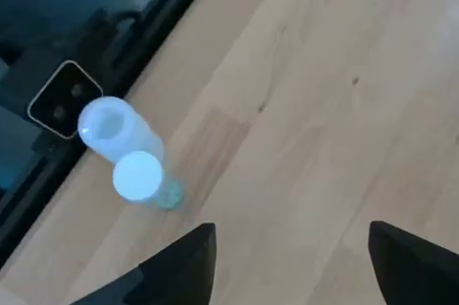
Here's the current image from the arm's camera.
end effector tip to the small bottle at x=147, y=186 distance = 4 in
